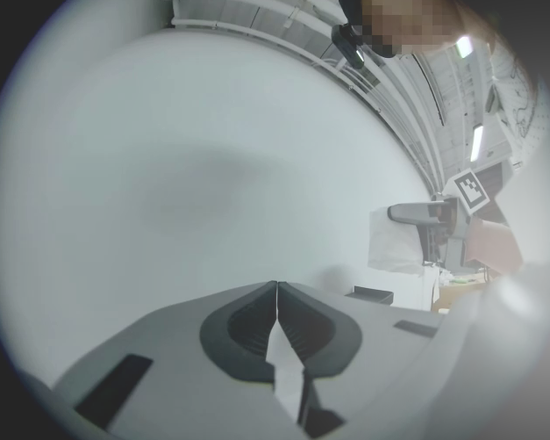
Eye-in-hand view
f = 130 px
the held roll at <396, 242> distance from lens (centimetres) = 17
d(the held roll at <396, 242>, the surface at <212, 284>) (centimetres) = 29
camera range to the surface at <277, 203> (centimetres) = 22
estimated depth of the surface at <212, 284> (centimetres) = 16
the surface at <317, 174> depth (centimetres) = 28
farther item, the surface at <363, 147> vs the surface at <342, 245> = surface at <363, 147>
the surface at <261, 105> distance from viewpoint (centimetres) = 26
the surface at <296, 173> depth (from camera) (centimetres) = 25
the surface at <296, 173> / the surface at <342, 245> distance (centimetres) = 18
